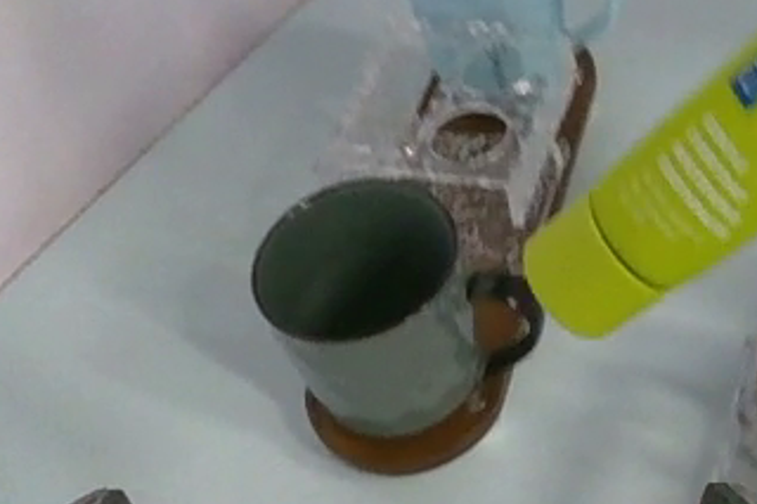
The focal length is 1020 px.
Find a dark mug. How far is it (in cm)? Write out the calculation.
Position in the image: (365, 296)
Endpoints: (308, 197), (467, 400)
Size in pixels = √((467 − 308)² + (400 − 197)²) = 258 px
Real size ≈ 11.6 cm
Distance from the camera = focal length × real size ÷ size in pixels = 1020 × 11.6 ÷ 258 = 45.9 cm
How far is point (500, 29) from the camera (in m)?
0.52
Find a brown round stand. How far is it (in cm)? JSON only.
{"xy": [422, 450], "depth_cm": 47.4}
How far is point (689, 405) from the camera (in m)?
0.49
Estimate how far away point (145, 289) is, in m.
0.61
